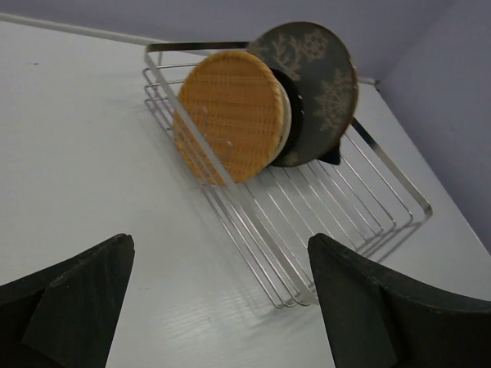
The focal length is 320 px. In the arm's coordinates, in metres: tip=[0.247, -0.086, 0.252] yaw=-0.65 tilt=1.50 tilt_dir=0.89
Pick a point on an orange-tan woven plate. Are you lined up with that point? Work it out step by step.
Orange-tan woven plate: at (229, 94)
Spot straight below the gripper: (139, 340)
Error right in the image ≈ 0.054 m
Error up in the image ≈ 0.286 m
Image right, in the arm's axes = (cos(yaw), sin(yaw)) = (cos(-0.65), sin(-0.65)) = (0.796, -0.605)
Image up, in the arm's axes = (-sin(yaw), cos(yaw)) = (0.605, 0.796)
Move = error right × image right + error up × image up = 0.054 × (0.796, -0.605) + 0.286 × (0.605, 0.796) = (0.216, 0.195) m
New position = tip + move = (0.247, -0.086) + (0.216, 0.195) = (0.463, 0.109) m
Length of the move = √(0.216² + 0.195²) = 0.291 m
Lined up (within 0.02 m)? 0.291 ≥ 0.02, so no
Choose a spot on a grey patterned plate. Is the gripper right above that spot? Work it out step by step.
Grey patterned plate: at (306, 51)
Spot straight below the gripper: (139, 340)
Error right in the image ≈ 0.151 m
Error up in the image ≈ 0.368 m
Image right, in the arm's axes = (cos(yaw), sin(yaw)) = (cos(-0.65), sin(-0.65)) = (0.796, -0.605)
Image up, in the arm's axes = (-sin(yaw), cos(yaw)) = (0.605, 0.796)
Move = error right × image right + error up × image up = 0.151 × (0.796, -0.605) + 0.368 × (0.605, 0.796) = (0.343, 0.202) m
New position = tip + move = (0.247, -0.086) + (0.343, 0.202) = (0.590, 0.116) m
Length of the move = √(0.343² + 0.202²) = 0.398 m
Lined up (within 0.02 m)? 0.398 ≥ 0.02, so no
